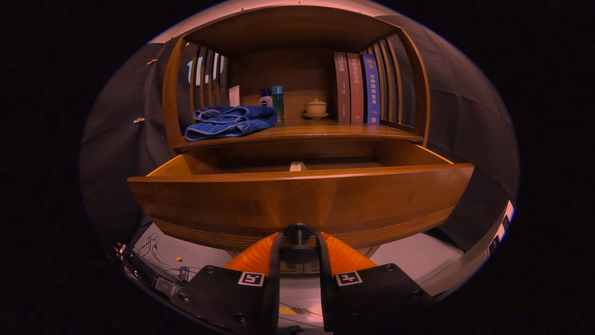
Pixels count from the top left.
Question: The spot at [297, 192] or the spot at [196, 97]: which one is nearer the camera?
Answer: spot at [297, 192]

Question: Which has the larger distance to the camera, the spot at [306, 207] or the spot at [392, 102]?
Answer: spot at [392, 102]

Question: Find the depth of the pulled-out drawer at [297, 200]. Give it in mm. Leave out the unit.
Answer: 132

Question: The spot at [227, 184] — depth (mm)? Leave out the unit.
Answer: 124

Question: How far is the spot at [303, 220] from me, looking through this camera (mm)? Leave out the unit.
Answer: 141

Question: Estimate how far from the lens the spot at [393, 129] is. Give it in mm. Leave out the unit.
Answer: 310

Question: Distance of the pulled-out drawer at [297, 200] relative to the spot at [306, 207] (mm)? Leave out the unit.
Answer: 11

